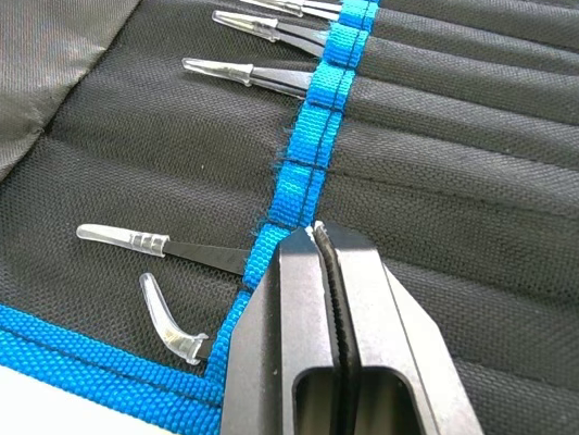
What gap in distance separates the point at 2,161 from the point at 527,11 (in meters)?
0.173

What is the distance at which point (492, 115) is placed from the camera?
124 mm

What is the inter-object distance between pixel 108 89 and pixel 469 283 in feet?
0.369

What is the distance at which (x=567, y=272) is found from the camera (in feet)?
0.333

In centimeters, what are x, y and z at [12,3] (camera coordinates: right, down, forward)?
(-8.9, -6.9, 13.1)

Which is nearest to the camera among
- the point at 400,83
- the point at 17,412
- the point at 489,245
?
the point at 17,412

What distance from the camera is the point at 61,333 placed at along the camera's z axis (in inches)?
3.59

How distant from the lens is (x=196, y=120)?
4.74 inches

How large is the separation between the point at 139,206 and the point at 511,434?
96mm

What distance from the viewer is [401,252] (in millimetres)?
105

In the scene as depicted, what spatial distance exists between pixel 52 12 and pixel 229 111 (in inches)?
2.69

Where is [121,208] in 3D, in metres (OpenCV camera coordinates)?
(-0.043, -0.002, 0.107)

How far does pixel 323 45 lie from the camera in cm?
13.6

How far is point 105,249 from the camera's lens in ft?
0.336

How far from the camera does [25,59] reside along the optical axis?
4.75 inches

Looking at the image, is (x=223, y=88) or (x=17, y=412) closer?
(x=17, y=412)

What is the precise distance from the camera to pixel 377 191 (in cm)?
11.1

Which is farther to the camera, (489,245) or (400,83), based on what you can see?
(400,83)

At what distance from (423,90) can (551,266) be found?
6.0cm

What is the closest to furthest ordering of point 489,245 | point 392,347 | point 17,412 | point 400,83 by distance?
1. point 392,347
2. point 17,412
3. point 489,245
4. point 400,83

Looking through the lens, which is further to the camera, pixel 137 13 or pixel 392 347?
pixel 137 13

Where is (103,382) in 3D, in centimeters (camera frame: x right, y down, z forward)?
(-3.8, 3.4, 8.6)

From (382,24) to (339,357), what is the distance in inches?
4.62
